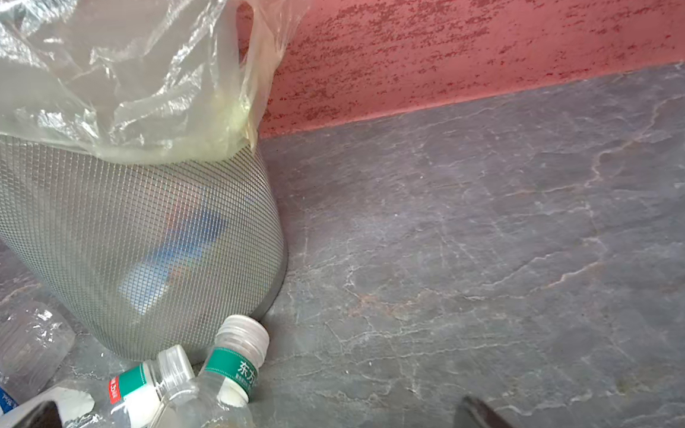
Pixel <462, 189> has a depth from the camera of 17 in.
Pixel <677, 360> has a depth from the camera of 12 in.
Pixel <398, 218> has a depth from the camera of 17 in.
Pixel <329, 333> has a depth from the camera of 13 in.
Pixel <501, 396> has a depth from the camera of 12 in.
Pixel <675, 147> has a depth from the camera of 17 in.
